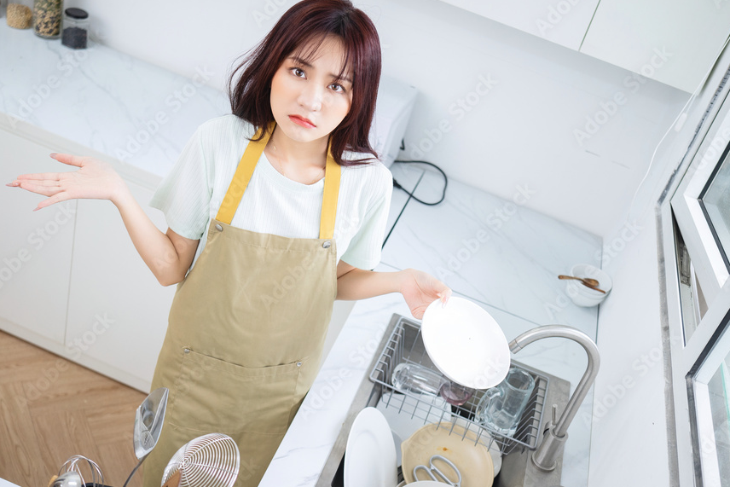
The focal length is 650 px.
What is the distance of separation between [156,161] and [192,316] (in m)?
0.70

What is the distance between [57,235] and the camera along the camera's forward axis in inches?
78.2

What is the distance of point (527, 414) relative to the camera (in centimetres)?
141

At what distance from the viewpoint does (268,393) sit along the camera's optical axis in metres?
1.33

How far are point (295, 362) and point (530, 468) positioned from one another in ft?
1.67

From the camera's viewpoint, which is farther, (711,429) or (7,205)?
(7,205)

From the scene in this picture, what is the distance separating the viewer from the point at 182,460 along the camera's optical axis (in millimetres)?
809

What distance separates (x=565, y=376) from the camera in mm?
1543

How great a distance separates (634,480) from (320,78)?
816mm

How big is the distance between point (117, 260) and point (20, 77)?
61 cm

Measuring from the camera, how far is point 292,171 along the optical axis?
3.94 ft

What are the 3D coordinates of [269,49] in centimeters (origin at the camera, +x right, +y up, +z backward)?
(-16, 32, -110)

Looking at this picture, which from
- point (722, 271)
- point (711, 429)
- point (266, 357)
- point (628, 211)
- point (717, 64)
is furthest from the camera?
point (628, 211)

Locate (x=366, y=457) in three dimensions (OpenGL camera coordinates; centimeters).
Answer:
(0, -41, -123)

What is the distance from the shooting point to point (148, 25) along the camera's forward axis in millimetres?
2194

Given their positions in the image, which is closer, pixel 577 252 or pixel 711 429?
pixel 711 429

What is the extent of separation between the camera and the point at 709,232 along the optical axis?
1.23 m

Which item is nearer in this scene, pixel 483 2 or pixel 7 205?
pixel 483 2

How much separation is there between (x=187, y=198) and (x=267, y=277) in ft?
0.65

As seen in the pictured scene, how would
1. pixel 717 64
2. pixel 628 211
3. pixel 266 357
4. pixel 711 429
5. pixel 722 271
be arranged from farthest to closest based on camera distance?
pixel 628 211, pixel 717 64, pixel 266 357, pixel 722 271, pixel 711 429

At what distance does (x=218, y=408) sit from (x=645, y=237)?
3.52ft

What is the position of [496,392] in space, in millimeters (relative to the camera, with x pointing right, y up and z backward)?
(280, -317, -1366)

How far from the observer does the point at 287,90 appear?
3.48ft
